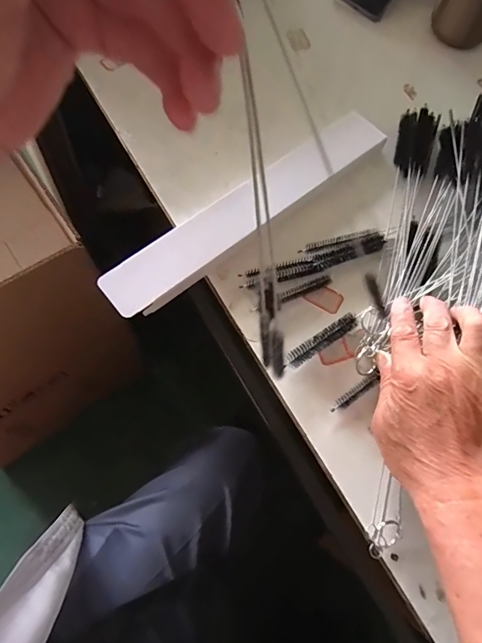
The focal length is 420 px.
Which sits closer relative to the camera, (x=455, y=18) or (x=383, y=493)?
(x=383, y=493)

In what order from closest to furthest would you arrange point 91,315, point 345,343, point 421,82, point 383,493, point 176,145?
point 383,493 < point 345,343 < point 176,145 < point 421,82 < point 91,315

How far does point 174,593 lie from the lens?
0.42 m

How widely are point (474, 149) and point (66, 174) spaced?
689 millimetres

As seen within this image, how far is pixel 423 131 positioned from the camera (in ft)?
1.52

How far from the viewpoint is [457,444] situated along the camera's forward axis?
0.925 feet

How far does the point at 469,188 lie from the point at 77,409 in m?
0.80

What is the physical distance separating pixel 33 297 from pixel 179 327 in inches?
17.26

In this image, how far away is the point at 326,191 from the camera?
0.44 meters

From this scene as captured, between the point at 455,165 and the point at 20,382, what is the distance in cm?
68.4

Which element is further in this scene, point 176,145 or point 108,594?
point 176,145

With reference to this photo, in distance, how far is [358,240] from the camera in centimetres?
41.8

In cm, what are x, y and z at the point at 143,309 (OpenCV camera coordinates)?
(-8.7, -1.1, 37.7)

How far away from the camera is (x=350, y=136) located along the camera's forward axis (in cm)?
45.3

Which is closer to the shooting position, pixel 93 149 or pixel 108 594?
pixel 108 594

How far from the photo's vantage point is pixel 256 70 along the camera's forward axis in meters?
0.46

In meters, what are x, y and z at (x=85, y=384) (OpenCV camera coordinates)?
(-0.301, 0.123, 0.818)

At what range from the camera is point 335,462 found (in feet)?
1.15

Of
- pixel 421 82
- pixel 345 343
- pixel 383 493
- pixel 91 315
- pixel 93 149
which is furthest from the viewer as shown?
pixel 93 149

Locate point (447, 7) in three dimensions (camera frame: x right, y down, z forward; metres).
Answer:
(0.248, -0.377, 0.506)

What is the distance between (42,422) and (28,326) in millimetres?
331

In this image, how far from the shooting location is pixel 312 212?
433 millimetres

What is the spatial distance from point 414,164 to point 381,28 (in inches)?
9.01
